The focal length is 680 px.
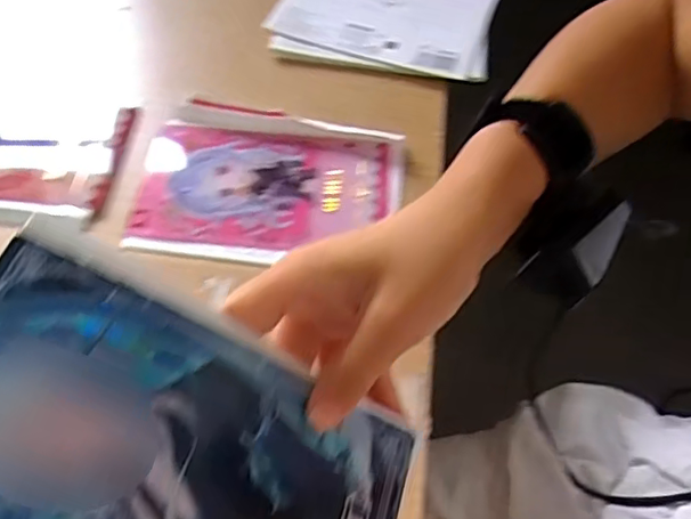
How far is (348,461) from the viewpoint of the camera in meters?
0.267

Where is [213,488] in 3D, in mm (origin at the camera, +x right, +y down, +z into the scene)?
(-46, 79, 237)

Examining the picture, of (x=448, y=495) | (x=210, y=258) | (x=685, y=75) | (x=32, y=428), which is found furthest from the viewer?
(x=448, y=495)

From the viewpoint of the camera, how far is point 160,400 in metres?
0.236

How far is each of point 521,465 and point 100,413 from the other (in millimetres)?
353

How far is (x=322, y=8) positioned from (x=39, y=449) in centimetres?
47.7

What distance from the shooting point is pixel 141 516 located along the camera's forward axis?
221mm

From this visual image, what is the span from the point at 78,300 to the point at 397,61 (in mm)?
401

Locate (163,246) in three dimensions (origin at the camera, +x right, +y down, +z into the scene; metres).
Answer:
(-0.119, -0.008, 0.439)

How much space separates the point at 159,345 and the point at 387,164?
0.288 meters

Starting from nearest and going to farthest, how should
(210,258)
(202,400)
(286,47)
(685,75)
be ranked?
(202,400)
(685,75)
(210,258)
(286,47)

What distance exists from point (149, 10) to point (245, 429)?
2.479 ft

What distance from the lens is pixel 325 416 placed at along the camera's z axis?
0.862 feet

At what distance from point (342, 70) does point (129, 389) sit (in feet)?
1.284

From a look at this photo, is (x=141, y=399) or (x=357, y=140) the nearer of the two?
(x=141, y=399)

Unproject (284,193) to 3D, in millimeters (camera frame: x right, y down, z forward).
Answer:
(-43, -46, 470)

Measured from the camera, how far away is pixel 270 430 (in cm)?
25.6

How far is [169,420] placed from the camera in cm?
23.6

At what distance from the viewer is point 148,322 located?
0.244 meters

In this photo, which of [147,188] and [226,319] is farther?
[147,188]

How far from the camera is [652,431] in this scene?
514mm

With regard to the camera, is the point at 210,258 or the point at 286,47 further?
the point at 286,47

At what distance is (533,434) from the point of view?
1.697 feet
